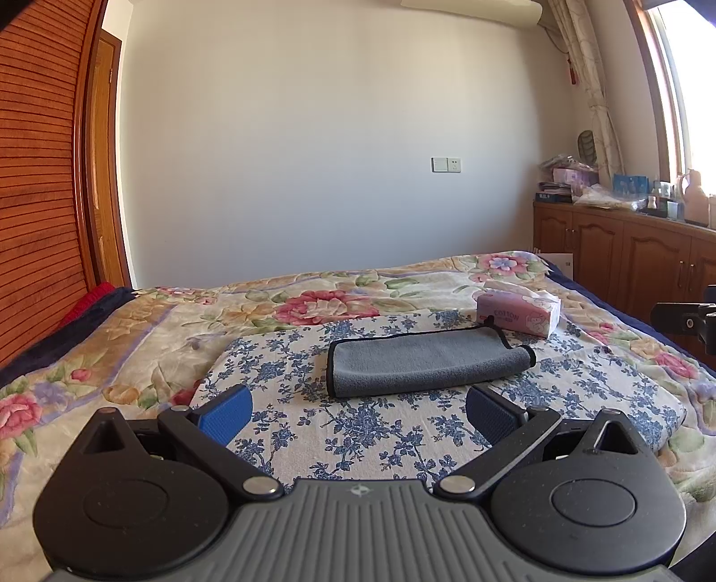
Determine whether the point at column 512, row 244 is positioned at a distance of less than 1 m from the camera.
No.
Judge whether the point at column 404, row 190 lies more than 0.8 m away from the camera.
Yes.
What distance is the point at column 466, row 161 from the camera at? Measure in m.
1.70
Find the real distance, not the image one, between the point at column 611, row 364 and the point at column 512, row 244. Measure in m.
1.63
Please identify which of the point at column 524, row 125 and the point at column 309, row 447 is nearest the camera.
point at column 309, row 447
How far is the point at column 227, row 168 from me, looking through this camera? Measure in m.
1.58
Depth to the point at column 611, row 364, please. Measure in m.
0.42
